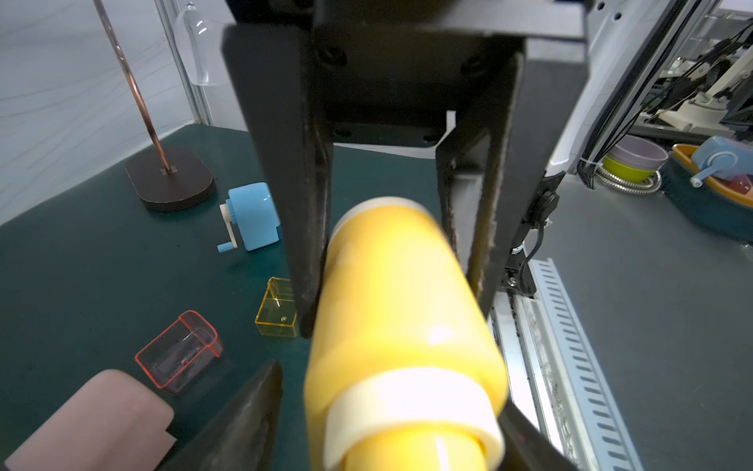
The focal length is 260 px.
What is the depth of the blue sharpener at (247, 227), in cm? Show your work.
True size ≈ 8.9 cm
Opposite edges: (246, 185), (249, 251)
Apparent size = √((249 − 246)² + (251 − 185)²) = 66 px
Distance from the camera = focal length × true size ÷ apparent size = 260 × 8.9 ÷ 66 = 35.1 cm
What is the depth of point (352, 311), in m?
0.063
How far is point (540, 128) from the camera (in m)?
0.065
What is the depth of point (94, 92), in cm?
50.7
